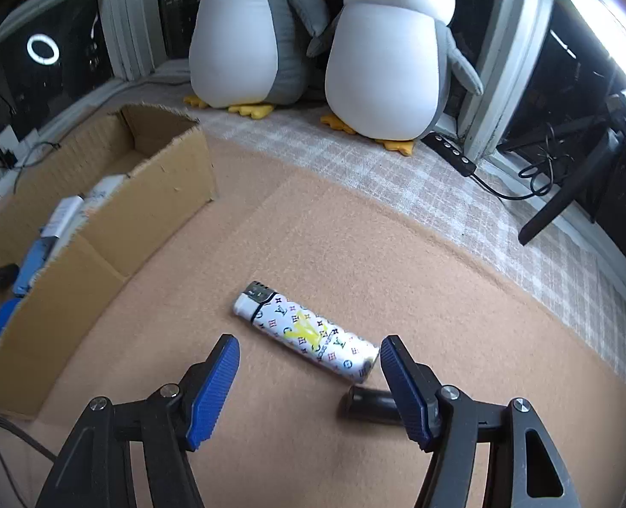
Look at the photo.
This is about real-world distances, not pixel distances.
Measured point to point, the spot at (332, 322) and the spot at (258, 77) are 0.262 m apart.
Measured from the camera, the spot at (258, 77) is 0.239 m away.
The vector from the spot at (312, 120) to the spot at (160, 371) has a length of 0.283 m.
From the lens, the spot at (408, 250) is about 0.178 m away.
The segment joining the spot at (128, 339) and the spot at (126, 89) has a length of 0.600 m.
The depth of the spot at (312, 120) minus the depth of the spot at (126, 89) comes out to -0.125 m.
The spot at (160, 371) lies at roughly 0.123 m from the camera.
